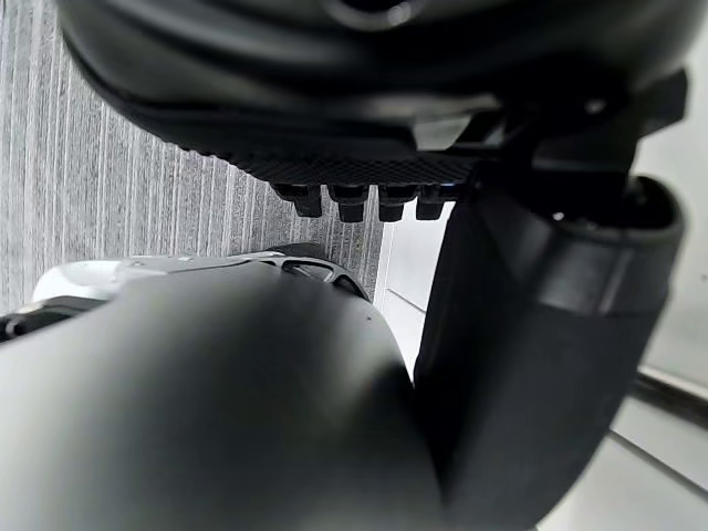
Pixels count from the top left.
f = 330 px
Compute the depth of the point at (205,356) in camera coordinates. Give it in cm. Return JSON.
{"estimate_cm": 6.2}
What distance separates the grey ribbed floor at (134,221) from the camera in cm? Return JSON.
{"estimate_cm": 56.9}
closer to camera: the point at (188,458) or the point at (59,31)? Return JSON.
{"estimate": "point at (188,458)"}
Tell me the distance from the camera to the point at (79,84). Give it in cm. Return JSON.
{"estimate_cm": 51.8}
